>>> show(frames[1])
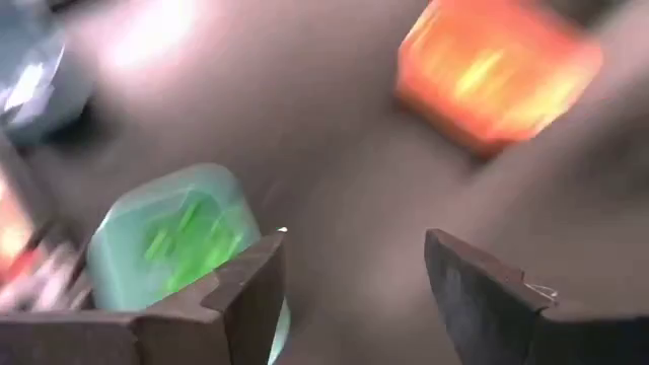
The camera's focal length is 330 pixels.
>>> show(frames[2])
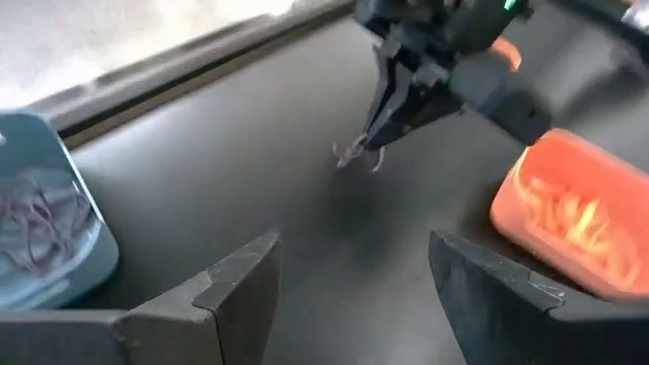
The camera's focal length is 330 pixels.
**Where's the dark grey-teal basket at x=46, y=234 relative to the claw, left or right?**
left

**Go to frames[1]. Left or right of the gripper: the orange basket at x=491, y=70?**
right

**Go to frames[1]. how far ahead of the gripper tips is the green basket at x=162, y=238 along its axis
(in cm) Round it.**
15

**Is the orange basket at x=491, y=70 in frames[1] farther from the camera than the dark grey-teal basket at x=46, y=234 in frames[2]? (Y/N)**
Y.

